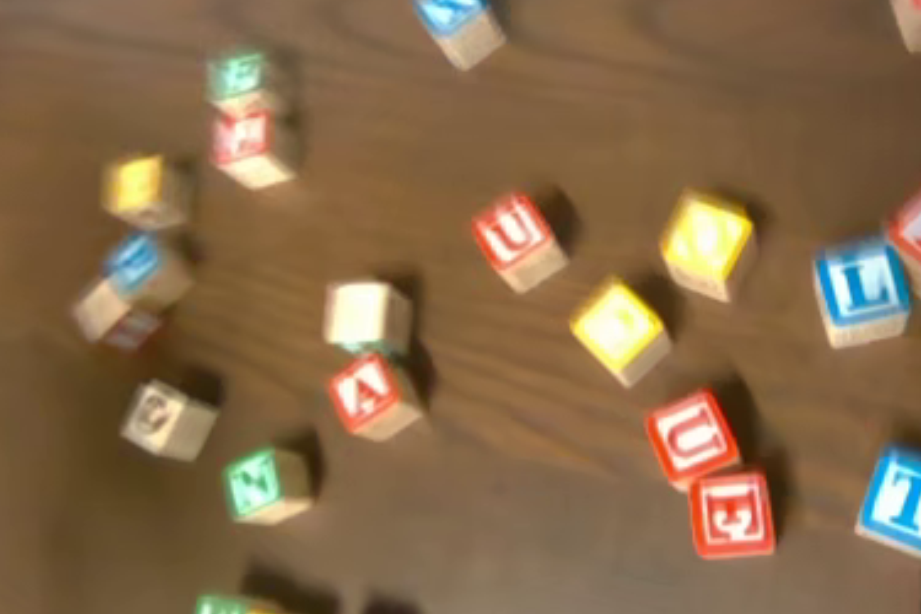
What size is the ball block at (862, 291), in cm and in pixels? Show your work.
True size ≈ 4.0 cm
Edge pixels: (851, 243), (874, 339)
Apparent size = √((874 - 851)² + (339 - 243)²) = 99 px
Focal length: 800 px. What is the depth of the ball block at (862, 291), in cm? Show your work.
Depth = focal length · true size / apparent size = 800 · 4.0 / 99 = 32.3 cm
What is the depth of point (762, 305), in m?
0.36
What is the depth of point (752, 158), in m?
0.38
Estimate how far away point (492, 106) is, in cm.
43.5
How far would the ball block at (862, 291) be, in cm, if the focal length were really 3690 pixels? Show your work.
Depth = focal length · true size / apparent size = 3690 · 4.0 / 99 = 149.1 cm
